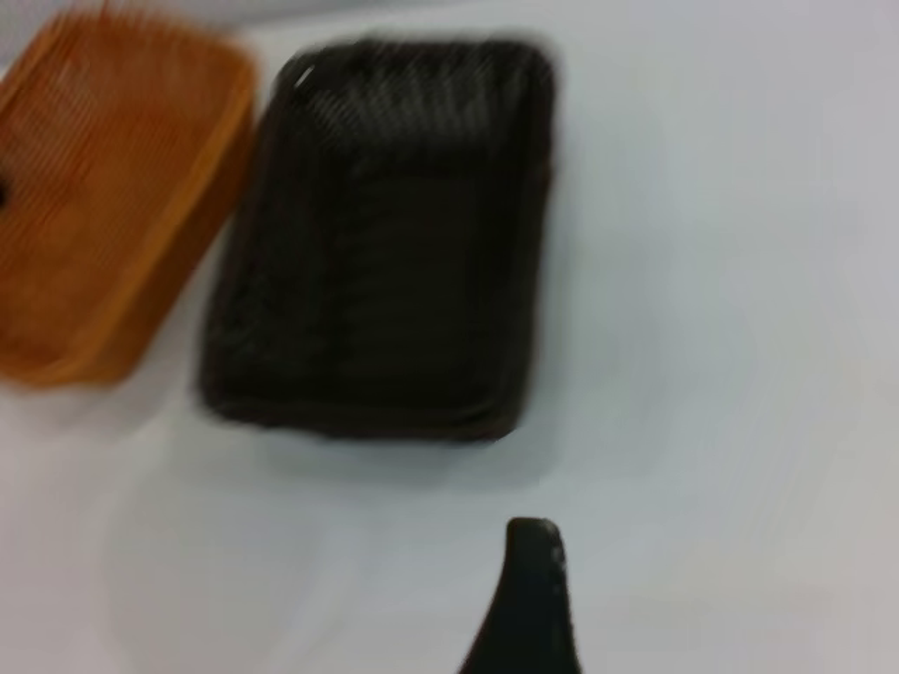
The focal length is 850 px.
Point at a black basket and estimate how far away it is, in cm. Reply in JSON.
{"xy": [372, 309], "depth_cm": 60.9}
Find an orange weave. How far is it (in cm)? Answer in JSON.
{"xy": [127, 108], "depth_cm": 75.5}
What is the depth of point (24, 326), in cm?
67.6
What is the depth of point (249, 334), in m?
0.540
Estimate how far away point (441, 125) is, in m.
0.640
